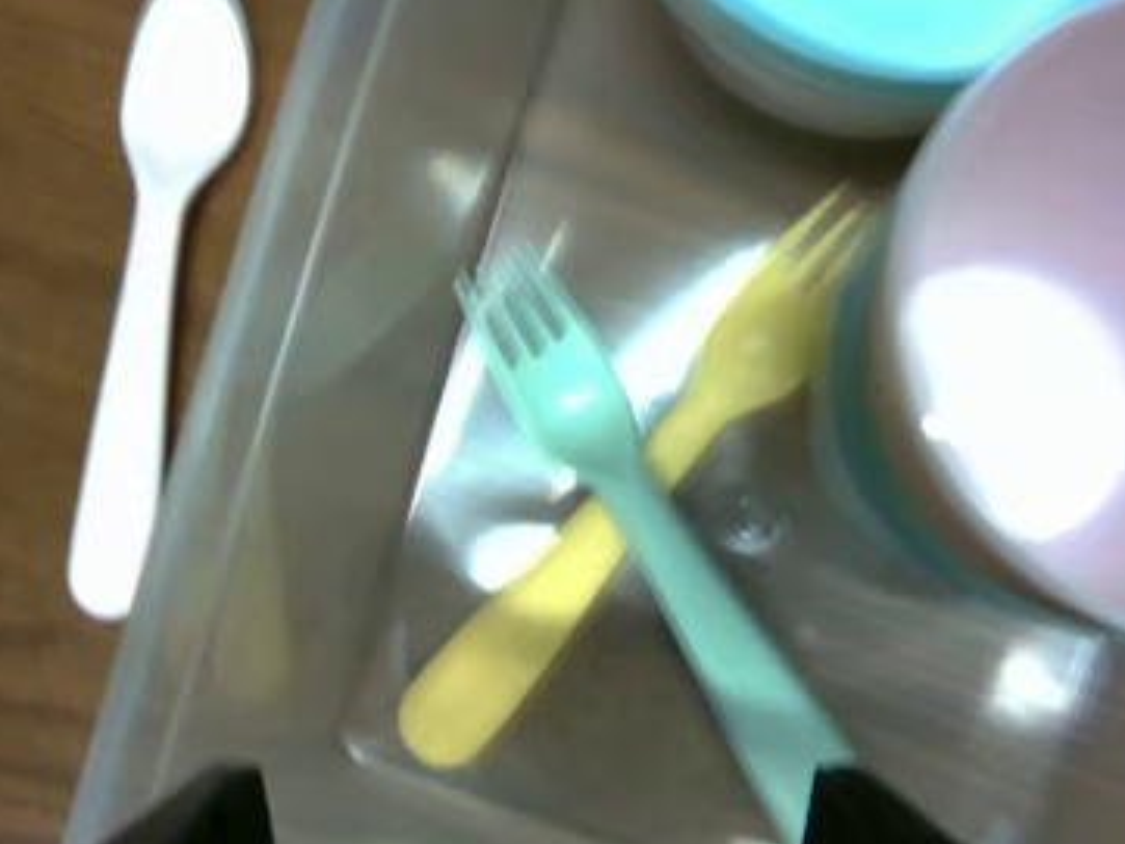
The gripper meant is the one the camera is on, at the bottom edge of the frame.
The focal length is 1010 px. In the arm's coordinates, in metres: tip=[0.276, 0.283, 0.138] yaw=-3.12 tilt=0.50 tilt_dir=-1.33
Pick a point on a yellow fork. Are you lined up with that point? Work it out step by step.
Yellow fork: pixel (481, 674)
Where the gripper would land: (590, 639)
Error right in the image ~ -0.024 m
Error up in the image ~ -0.007 m
Image right, in the arm's axes = (cos(yaw), sin(yaw)) = (cos(-3.12), sin(-3.12)) = (-1.000, -0.022)
Image up, in the arm's axes = (-sin(yaw), cos(yaw)) = (0.022, -1.000)
Move = error right * image right + error up * image up = -0.024 * (-1.000, -0.022) + (-0.007) * (0.022, -1.000) = (0.024, 0.008) m
Target = tip + move = (0.276, 0.283) + (0.024, 0.008) = (0.300, 0.291) m
Length of the move = sqrt(0.024**2 + 0.008**2) = 0.025 m
Lined up (within 0.02 m)? 0.025 >= 0.02, so no
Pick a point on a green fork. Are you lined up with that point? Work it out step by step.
Green fork: pixel (531, 328)
Where the gripper would land: (590, 639)
Error right in the image ~ -0.013 m
Error up in the image ~ 0.072 m
Image right, in the arm's axes = (cos(yaw), sin(yaw)) = (cos(-3.12), sin(-3.12)) = (-1.000, -0.022)
Image up, in the arm's axes = (-sin(yaw), cos(yaw)) = (0.022, -1.000)
Move = error right * image right + error up * image up = -0.013 * (-1.000, -0.022) + 0.072 * (0.022, -1.000) = (0.015, -0.072) m
Target = tip + move = (0.276, 0.283) + (0.015, -0.072) = (0.291, 0.211) m
Length of the move = sqrt(0.015**2 + (-0.072)**2) = 0.074 m
Lined up (within 0.02 m)? 0.074 >= 0.02, so no
